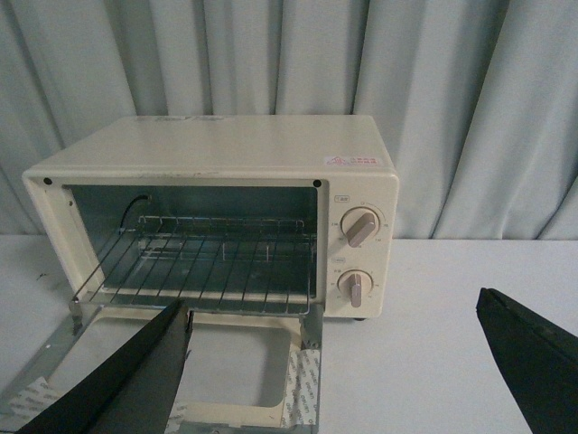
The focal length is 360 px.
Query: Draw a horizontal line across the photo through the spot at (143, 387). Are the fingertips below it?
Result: no
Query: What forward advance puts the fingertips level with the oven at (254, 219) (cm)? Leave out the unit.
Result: 39.4
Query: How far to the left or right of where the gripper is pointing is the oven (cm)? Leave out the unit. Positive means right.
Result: -6.3
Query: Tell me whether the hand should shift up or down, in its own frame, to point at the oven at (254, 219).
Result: down
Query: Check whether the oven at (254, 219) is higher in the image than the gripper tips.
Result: yes
